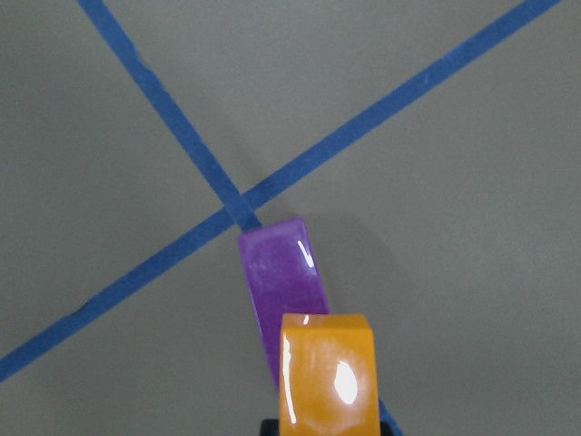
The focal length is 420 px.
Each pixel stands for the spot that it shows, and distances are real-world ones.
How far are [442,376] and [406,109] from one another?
13.4 cm

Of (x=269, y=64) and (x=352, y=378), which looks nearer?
(x=352, y=378)

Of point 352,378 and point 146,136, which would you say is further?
point 146,136

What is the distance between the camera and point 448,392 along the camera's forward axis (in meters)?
0.211

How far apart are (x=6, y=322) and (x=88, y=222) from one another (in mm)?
66

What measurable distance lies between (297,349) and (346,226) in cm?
8.4

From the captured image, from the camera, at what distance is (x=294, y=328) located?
138 millimetres

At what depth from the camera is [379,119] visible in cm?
20.2

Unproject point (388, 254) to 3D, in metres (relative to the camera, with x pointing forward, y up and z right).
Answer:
(0.207, -0.019, 0.047)

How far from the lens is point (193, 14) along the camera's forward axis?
0.654 feet

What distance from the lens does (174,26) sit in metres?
0.200

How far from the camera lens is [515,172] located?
0.203 m

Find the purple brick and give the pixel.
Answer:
[282,275]

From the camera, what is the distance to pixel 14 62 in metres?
0.201

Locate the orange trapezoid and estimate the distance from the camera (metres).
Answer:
(327, 374), 0.133 metres

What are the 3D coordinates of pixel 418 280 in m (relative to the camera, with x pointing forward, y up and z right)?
(0.207, -0.031, 0.062)

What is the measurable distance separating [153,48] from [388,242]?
0.147 metres

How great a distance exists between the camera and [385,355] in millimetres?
210

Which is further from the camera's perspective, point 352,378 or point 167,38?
point 167,38
